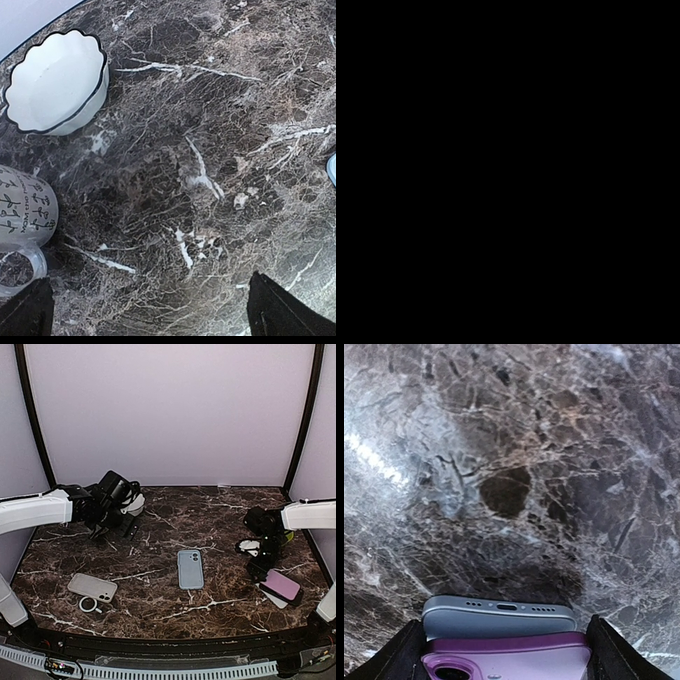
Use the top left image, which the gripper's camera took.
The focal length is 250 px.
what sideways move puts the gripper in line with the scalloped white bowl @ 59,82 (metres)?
0.112 m to the left
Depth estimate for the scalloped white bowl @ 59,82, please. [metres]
about 0.300 m
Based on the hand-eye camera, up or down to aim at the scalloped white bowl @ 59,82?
up
